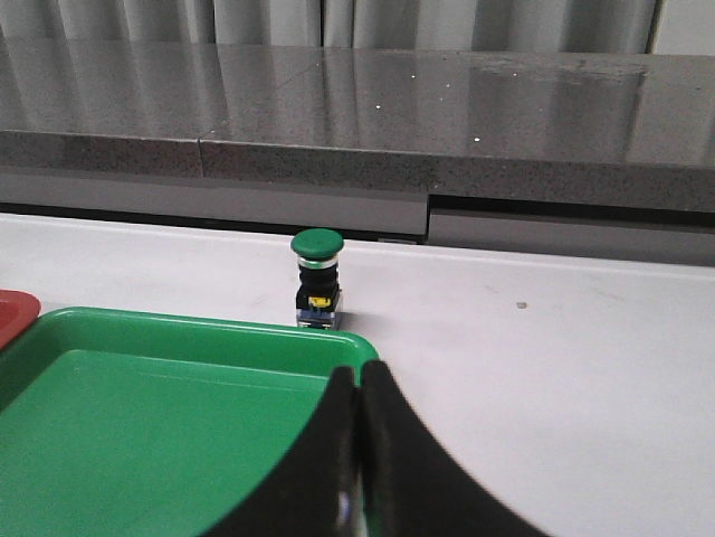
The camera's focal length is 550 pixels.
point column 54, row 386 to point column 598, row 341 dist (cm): 38.9
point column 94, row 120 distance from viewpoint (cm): 59.6
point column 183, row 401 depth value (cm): 36.1
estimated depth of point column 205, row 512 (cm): 28.9
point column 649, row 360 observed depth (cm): 39.8
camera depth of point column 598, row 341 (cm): 41.8
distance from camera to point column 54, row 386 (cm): 37.3
